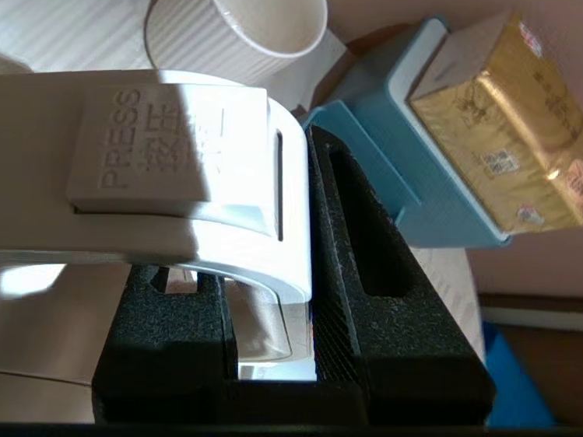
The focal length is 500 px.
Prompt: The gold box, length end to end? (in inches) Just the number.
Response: 6.5

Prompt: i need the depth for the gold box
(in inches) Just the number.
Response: 13.0

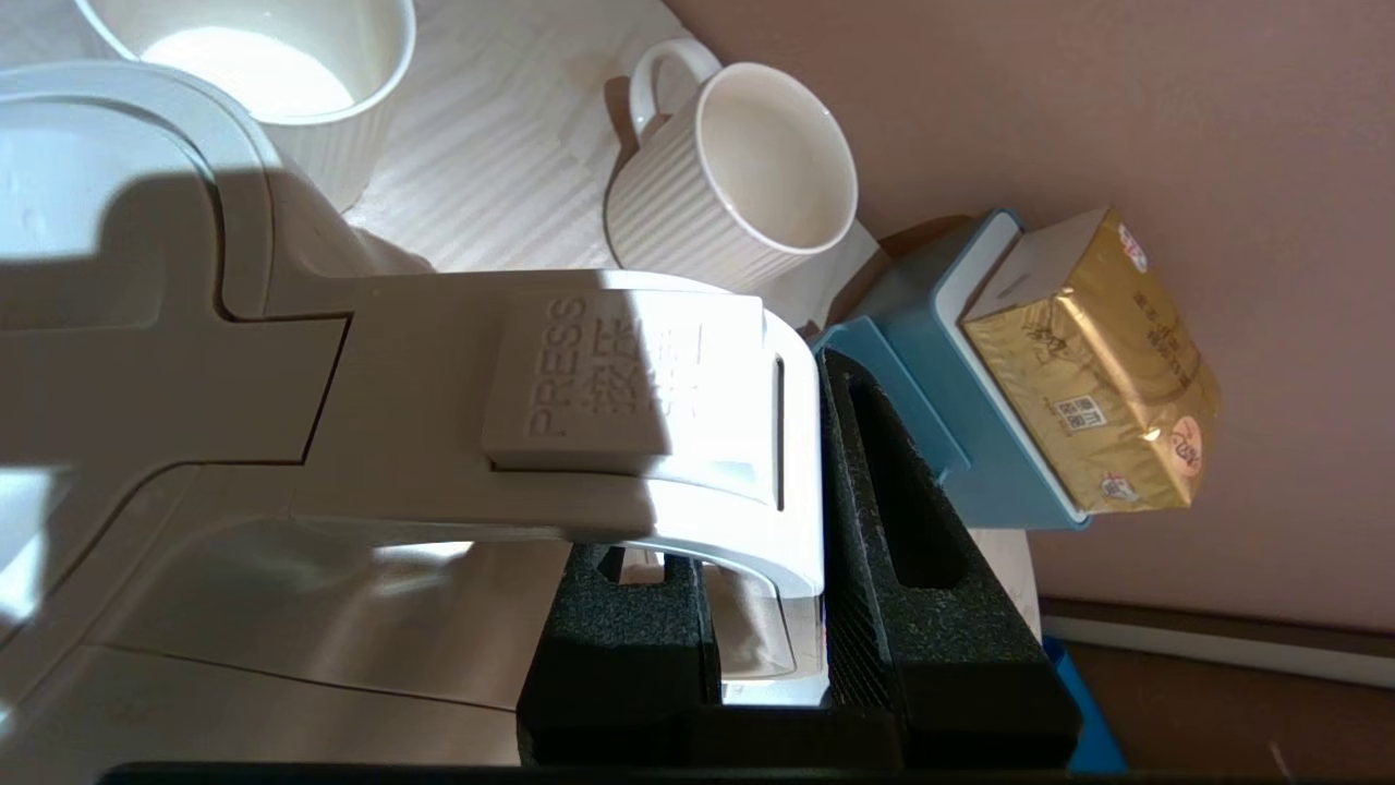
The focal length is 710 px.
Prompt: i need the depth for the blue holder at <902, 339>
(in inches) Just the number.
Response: 15.2

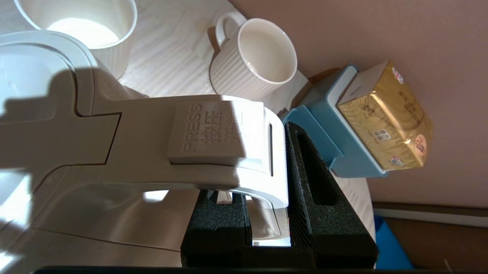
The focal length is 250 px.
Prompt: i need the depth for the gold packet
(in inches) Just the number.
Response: 13.0

